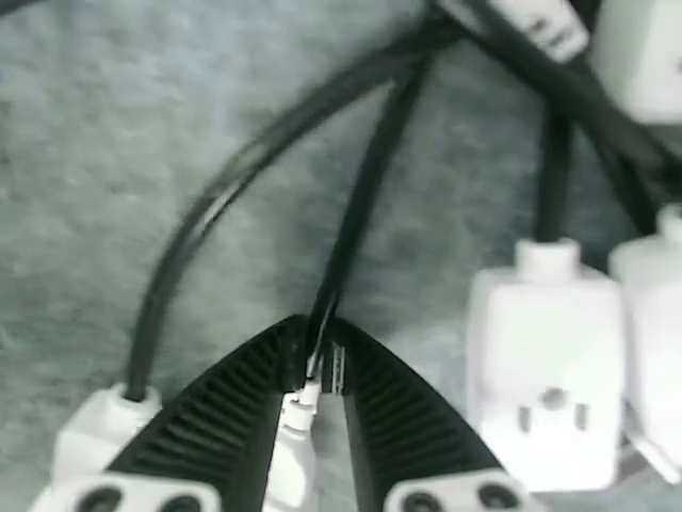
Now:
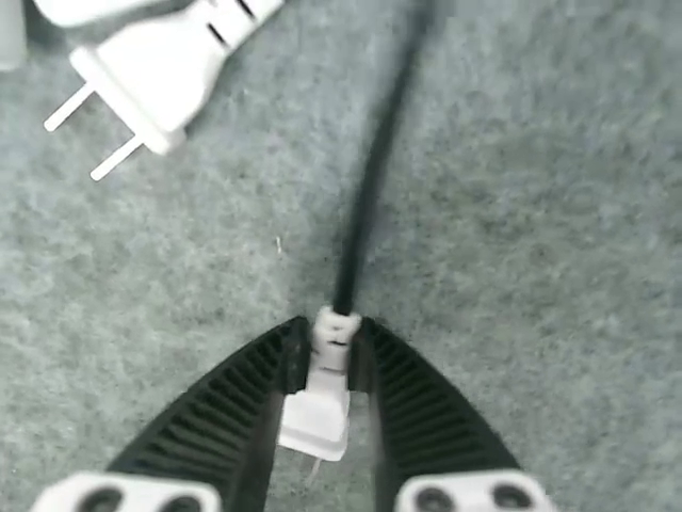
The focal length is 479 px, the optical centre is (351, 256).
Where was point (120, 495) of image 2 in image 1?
on the gripper
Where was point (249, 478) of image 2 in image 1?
on the gripper
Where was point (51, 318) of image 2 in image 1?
out of view
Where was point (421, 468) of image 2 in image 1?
on the gripper
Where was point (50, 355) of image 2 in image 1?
out of view
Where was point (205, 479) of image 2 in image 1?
on the gripper
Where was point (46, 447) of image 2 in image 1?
out of view
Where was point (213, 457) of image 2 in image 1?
on the gripper
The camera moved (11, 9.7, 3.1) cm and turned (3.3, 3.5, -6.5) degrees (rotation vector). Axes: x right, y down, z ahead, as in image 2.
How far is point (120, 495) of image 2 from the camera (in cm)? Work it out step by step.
Same point in image 1: it moves with the camera, so can't triangulate
Estimated depth: about 7.1 cm
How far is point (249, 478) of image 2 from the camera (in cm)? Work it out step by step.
Same point in image 1: it moves with the camera, so can't triangulate
Estimated depth: about 8.4 cm
